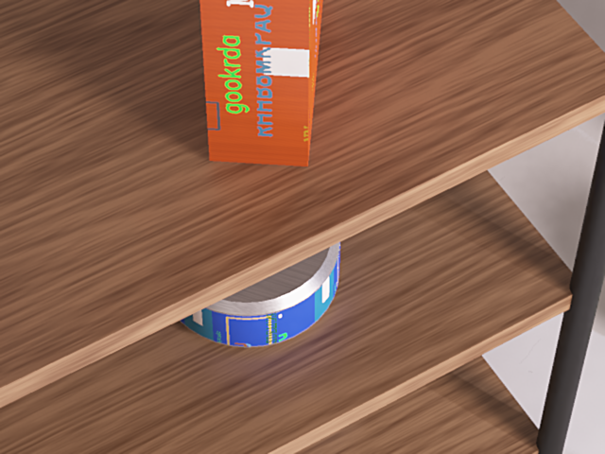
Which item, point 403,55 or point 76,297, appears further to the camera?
point 403,55

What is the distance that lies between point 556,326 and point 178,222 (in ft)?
1.30

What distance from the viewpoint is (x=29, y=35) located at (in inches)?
30.19

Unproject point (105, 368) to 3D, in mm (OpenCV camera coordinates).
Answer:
(-90, 65, 846)

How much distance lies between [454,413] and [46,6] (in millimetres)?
355

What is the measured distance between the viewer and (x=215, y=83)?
68.9cm

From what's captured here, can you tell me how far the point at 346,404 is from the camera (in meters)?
0.83

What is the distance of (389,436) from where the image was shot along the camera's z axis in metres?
1.00

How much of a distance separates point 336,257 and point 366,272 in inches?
1.47

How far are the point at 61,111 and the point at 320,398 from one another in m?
0.19

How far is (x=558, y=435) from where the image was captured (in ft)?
3.19

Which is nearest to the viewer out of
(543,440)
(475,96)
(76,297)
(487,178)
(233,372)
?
(76,297)

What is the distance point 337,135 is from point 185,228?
0.245 ft

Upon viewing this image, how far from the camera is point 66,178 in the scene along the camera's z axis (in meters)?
0.72

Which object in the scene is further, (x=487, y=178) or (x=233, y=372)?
(x=487, y=178)

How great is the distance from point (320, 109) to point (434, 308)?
6.26 inches

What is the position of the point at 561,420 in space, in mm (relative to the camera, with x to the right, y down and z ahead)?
(135, 101, 959)

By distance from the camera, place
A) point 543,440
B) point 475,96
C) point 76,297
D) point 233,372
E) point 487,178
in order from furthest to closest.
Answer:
point 543,440, point 487,178, point 233,372, point 475,96, point 76,297

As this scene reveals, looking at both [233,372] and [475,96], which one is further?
[233,372]

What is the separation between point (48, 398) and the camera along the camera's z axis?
0.84 m

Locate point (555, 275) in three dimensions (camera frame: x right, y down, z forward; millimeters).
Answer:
(120, 23, 877)

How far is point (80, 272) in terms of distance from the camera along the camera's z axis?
69.6 cm

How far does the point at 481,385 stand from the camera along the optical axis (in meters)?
1.01
